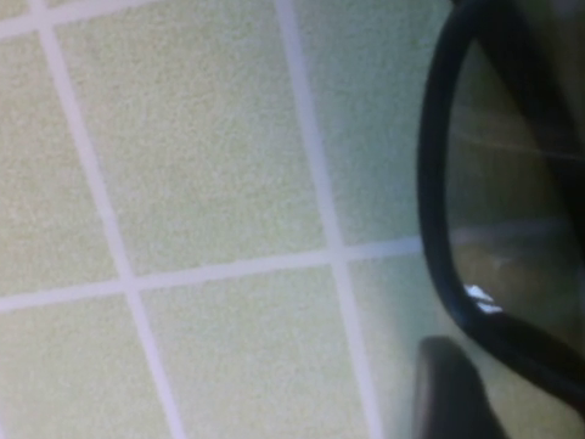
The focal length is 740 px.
Input: How much is the distance from the spot at pixel x=395, y=333 to the spot at pixel x=485, y=262? Measure in millimetres. Spell it out.
Output: Twenty-two millimetres
Input: Along the optical axis, what's the offset from the spot at pixel x=555, y=39 to the spot at pixel x=395, y=333? Measure in millimetres. Spell it out.
Output: Twenty-five millimetres
Input: Range to the spot at pixel x=485, y=262? Measure in millimetres. Spell it out.
Output: One hundred twenty millimetres
Input: Does the spot at pixel x=151, y=141 sit beyond the 70 millimetres mark from the camera? Return a boolean.
Output: True
Input: depth from camera for the spot at pixel x=248, y=110
Measure in millimetres. Spell it out.
Output: One hundred twenty-one millimetres
Input: How far does the camera sit from the spot at pixel x=399, y=262? Measure in millimetres. Spell it out.
Output: One hundred twenty-six millimetres
